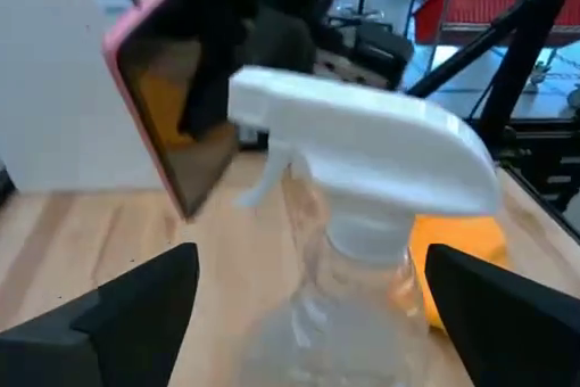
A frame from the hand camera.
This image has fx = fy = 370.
Question: which way from the pink case at (149, 6) are the jaws in the image, right or left?
Answer: right

Question: Is the gap between the gripper fingertips and the phone at (172, 40) larger than 0.3 m, measured in a straight line? (yes/no)
Answer: no

